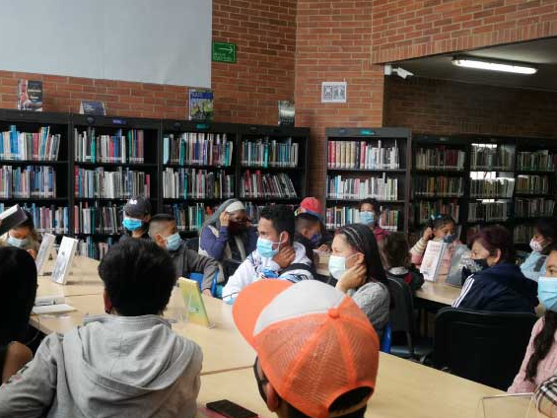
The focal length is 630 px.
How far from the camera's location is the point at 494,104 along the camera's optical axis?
10.0m

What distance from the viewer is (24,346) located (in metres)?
2.29

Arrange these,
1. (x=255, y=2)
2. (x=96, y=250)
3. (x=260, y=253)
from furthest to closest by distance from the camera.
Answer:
(x=255, y=2), (x=96, y=250), (x=260, y=253)

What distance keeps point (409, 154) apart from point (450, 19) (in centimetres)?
165

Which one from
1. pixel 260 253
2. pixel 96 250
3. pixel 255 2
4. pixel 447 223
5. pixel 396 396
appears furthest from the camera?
pixel 255 2

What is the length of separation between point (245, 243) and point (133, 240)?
368cm

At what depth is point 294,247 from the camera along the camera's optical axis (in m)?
4.17

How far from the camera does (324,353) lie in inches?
43.4

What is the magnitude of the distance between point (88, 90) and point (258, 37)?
8.18 ft

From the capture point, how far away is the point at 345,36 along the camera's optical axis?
8526 mm

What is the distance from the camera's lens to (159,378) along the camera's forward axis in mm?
1936

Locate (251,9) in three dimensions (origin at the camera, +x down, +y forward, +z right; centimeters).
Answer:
(-271, 858, -36)

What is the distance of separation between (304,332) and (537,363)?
177 centimetres

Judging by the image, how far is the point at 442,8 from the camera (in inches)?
294

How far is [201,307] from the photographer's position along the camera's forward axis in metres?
3.29

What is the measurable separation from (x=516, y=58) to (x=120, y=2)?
197 inches

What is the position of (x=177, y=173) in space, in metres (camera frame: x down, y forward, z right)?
(-0.44, 7.66, -1.22)

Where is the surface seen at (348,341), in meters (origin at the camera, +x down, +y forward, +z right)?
(0.23, 1.13, 0.12)

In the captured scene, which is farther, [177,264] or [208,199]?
[208,199]

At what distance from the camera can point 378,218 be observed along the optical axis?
7.12 meters

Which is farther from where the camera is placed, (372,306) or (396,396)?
(372,306)

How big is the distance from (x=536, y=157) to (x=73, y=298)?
8.38 m

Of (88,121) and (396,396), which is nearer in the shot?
(396,396)
